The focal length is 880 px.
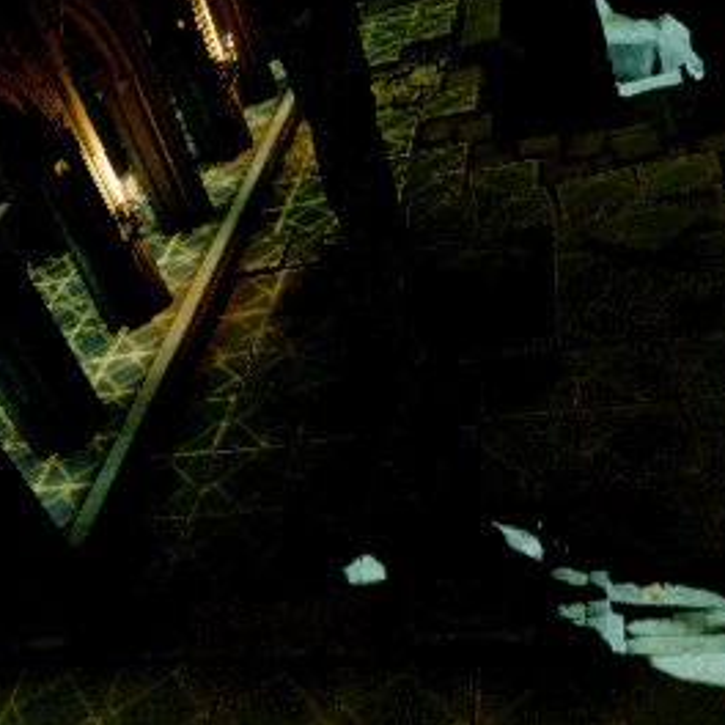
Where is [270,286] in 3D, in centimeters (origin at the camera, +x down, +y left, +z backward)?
(-120, 158, -1464)

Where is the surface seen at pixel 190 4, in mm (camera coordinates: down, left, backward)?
(-6799, 3366, -17163)

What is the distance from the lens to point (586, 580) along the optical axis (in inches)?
309

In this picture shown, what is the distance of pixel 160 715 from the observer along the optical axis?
7.33 m

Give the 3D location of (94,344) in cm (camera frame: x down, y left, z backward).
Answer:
(-25, 439, -1400)

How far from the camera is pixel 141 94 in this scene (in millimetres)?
14963

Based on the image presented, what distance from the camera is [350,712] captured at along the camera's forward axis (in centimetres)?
693

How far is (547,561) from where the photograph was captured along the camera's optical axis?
8722 mm

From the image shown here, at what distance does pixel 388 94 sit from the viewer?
65.9ft

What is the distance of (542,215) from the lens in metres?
14.0

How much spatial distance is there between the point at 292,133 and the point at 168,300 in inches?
262

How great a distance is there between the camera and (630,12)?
125 ft

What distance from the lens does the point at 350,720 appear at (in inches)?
271
